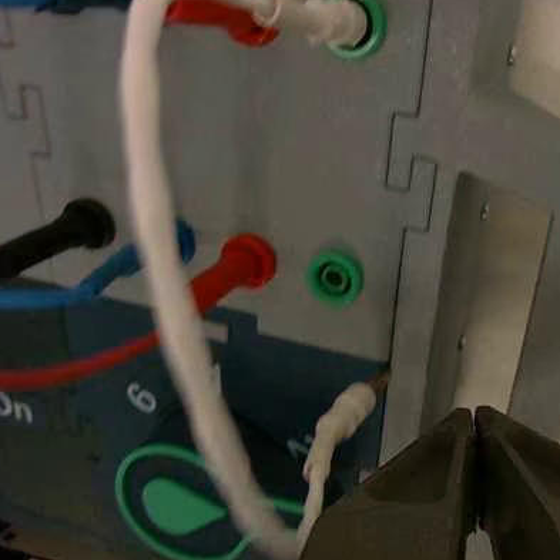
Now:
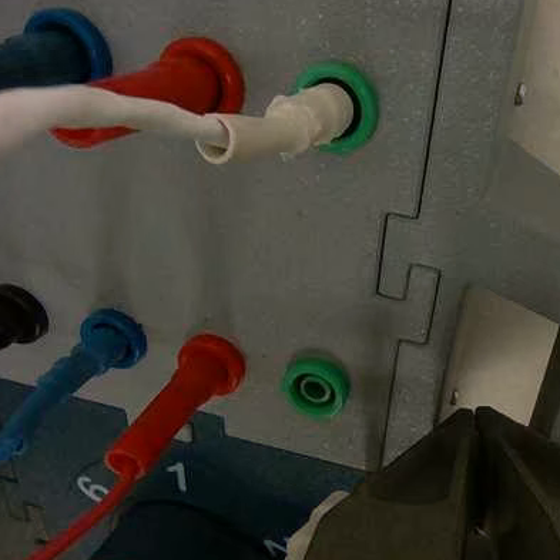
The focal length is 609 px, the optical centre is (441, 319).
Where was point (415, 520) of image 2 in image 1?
on the gripper
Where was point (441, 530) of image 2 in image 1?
on the gripper
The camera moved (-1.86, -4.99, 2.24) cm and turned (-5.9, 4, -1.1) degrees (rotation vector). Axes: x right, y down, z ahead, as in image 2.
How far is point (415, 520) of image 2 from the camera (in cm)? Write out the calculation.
Same point in image 1: it moves with the camera, so can't triangulate
Estimated depth ≈ 8.0 cm
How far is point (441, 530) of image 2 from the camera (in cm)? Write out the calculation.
Same point in image 1: it moves with the camera, so can't triangulate
Estimated depth ≈ 7.7 cm
